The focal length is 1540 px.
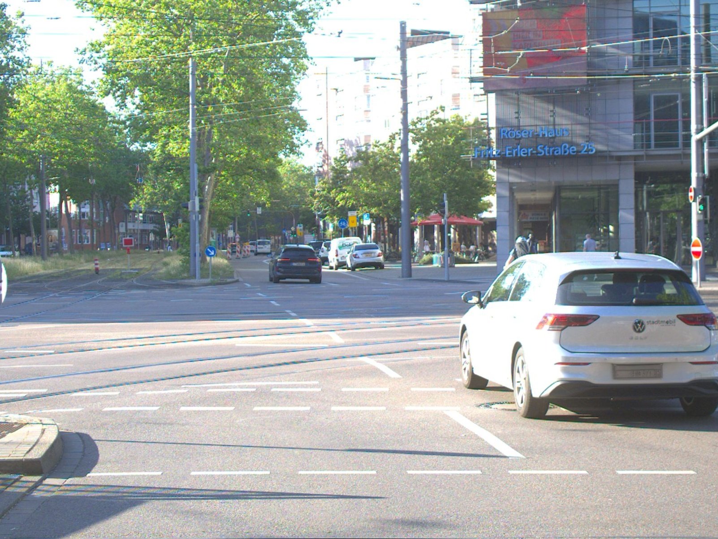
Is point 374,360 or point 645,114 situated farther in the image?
point 645,114

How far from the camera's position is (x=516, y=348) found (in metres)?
14.1

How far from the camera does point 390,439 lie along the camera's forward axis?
12137 millimetres

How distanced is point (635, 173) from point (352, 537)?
184 feet

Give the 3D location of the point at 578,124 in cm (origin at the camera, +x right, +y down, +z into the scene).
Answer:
(904, -594, 6362)

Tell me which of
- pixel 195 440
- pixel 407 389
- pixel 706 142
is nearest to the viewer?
pixel 195 440

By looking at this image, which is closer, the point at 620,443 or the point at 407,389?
the point at 620,443

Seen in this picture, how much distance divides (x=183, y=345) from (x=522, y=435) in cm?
1189

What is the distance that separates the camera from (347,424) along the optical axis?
13147mm

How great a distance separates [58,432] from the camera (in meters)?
11.7

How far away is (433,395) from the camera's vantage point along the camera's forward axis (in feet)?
51.1

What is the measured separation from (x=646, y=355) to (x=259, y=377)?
21.2ft

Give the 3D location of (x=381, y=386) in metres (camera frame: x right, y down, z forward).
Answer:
(0.24, 1.25, 16.59)

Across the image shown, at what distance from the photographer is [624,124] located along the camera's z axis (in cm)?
6296

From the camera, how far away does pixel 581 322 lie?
12595mm

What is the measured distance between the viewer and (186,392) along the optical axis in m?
16.0

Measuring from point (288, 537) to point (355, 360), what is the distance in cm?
1242

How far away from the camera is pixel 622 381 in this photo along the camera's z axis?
12460mm

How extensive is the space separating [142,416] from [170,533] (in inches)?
220

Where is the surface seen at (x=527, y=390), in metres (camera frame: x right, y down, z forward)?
(1.52, 1.08, 13.85)

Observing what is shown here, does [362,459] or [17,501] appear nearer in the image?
[17,501]

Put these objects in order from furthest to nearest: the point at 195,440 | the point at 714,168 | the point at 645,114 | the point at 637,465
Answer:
the point at 714,168 → the point at 645,114 → the point at 195,440 → the point at 637,465

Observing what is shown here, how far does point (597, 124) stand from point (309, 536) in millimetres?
56600
